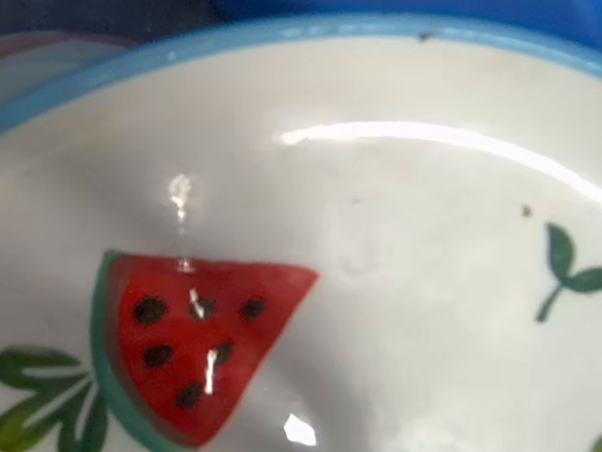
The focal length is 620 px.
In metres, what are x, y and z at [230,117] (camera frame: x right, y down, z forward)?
(-0.010, -0.013, 0.083)

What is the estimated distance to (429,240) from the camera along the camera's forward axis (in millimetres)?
104

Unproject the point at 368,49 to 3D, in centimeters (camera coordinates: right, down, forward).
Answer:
(0.7, -2.1, 8.8)

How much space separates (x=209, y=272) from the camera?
8.9 cm

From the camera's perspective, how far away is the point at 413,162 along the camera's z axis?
0.10 m

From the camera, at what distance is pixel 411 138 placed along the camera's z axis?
0.319 ft

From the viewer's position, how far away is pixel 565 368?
0.407 feet

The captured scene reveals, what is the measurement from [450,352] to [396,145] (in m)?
0.04

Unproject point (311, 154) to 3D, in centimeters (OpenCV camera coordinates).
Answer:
(0.0, -0.9, 9.0)

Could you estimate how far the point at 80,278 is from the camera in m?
0.08

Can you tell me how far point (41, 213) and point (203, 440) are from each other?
42 mm

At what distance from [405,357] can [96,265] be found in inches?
2.09

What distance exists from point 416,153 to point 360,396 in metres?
0.04

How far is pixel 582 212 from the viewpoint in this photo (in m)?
0.11

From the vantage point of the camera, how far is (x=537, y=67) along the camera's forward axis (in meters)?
0.10

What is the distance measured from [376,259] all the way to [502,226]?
0.02 meters

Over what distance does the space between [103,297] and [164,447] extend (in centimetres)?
2.6

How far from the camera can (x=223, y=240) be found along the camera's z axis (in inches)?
3.48
